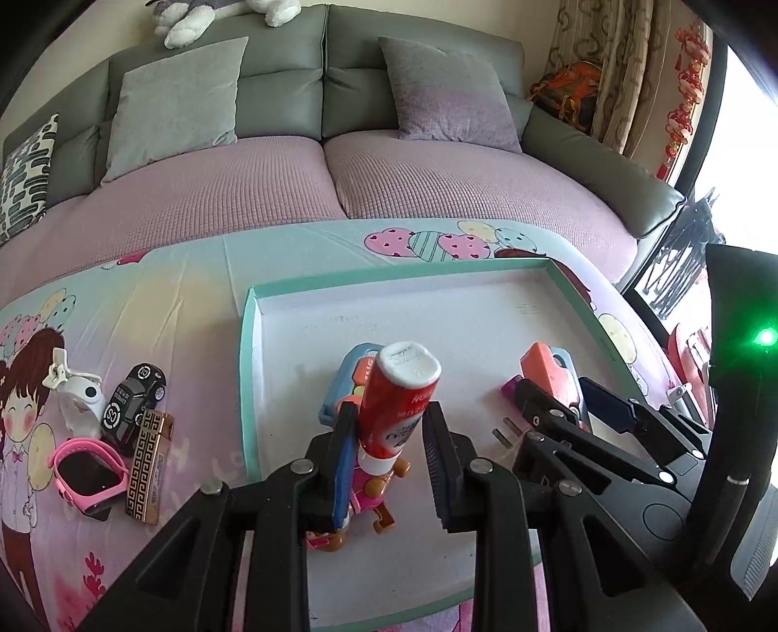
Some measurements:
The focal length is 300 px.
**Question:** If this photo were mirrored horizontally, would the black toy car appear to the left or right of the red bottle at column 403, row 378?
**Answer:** right

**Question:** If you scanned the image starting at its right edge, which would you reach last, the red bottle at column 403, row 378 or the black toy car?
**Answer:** the black toy car

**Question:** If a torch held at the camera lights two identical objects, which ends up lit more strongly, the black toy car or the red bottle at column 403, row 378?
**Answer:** the red bottle

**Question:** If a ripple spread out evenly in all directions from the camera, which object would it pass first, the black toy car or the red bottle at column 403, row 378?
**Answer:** the red bottle

